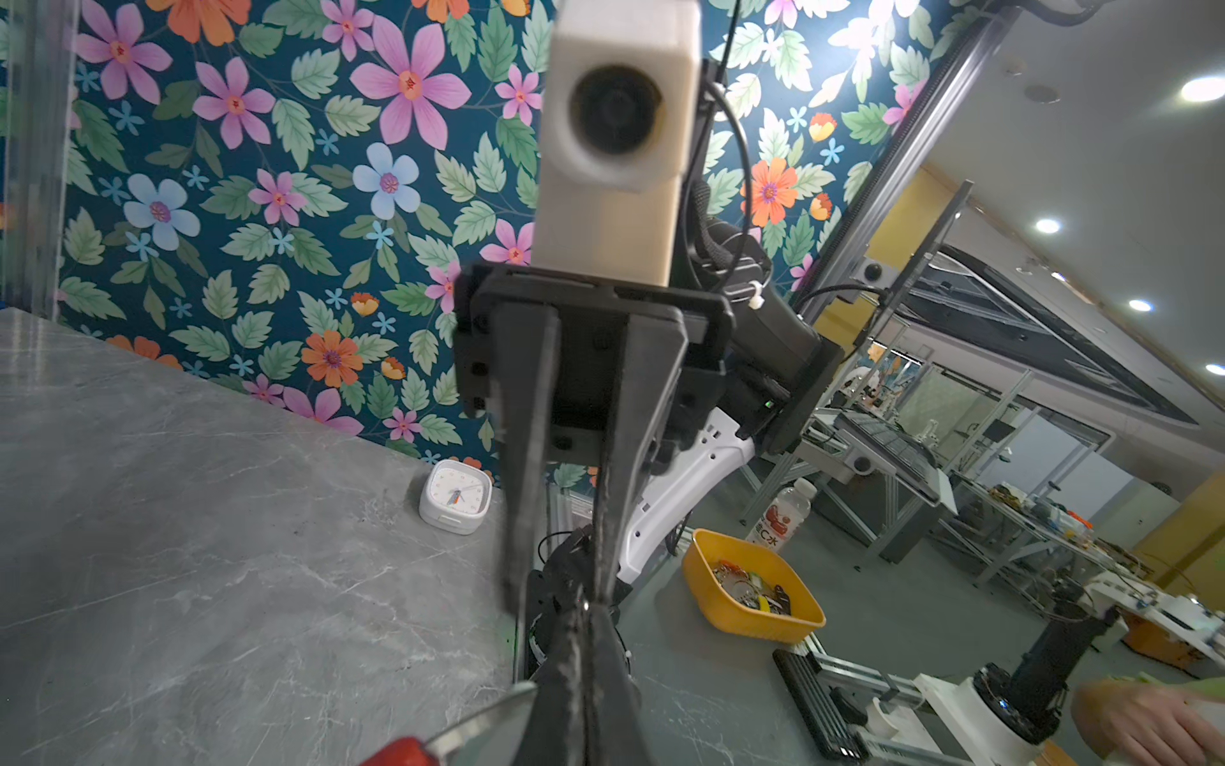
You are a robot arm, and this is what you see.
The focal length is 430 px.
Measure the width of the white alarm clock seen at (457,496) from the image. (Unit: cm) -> 8.9 centimetres
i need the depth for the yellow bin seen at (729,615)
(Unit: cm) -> 65.6 centimetres
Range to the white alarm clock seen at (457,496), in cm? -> 59.5 centimetres
